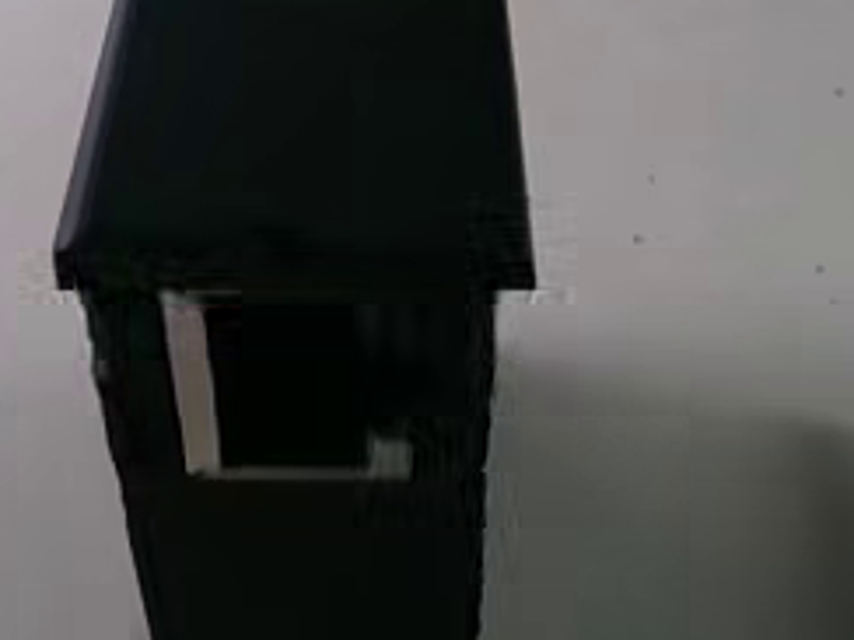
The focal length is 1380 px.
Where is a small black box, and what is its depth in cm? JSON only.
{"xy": [292, 239], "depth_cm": 7.2}
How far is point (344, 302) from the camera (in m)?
0.072
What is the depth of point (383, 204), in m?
0.073
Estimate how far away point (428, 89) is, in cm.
7.9
